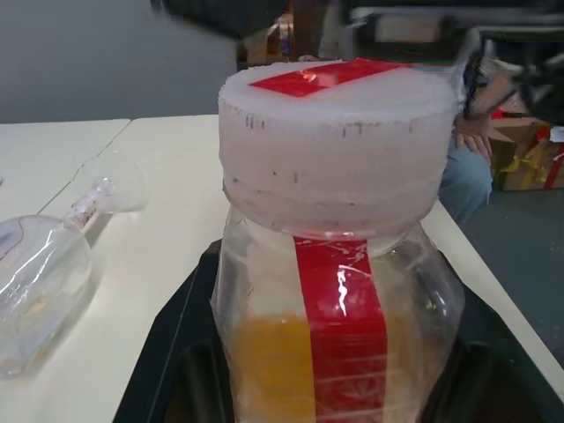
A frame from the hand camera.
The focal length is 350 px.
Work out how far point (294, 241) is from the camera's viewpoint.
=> 6.2 cm
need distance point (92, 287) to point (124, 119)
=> 41.1 cm
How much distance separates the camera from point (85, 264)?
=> 24.6 cm
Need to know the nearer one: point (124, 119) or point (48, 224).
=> point (48, 224)
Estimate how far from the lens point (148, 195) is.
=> 35.6 cm
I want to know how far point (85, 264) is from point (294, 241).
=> 23.5 cm
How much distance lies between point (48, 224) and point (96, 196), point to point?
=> 8.9 cm
